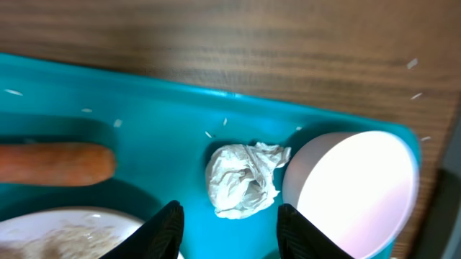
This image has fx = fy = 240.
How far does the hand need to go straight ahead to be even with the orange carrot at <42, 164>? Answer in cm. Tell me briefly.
4.5 cm ahead.
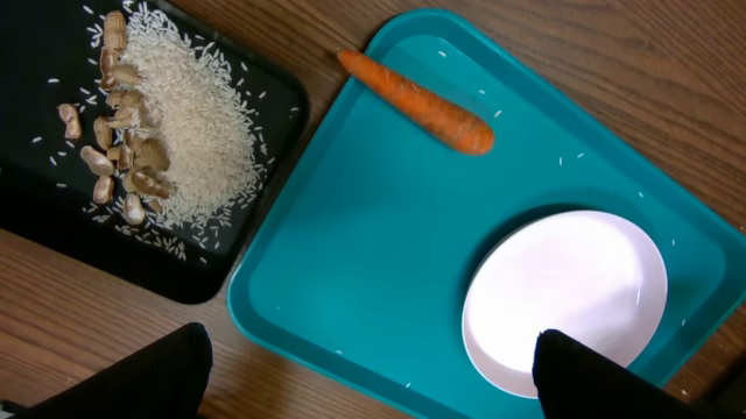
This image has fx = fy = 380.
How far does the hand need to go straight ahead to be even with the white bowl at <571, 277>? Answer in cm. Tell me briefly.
21.1 cm ahead.
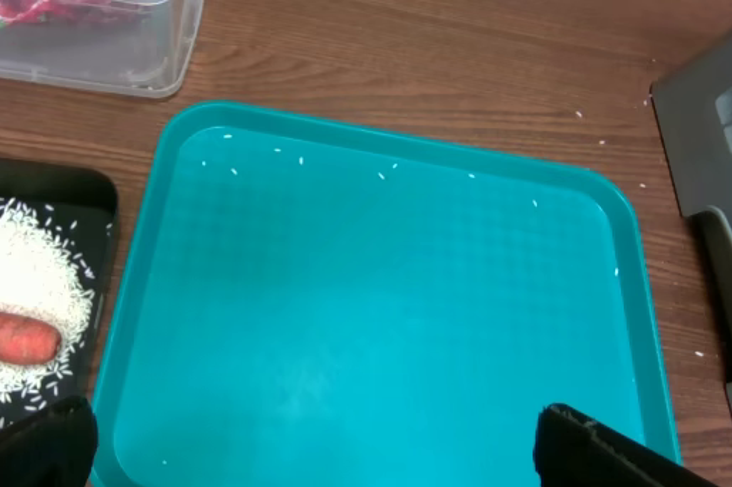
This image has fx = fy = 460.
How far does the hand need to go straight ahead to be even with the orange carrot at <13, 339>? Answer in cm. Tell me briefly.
15.7 cm ahead.
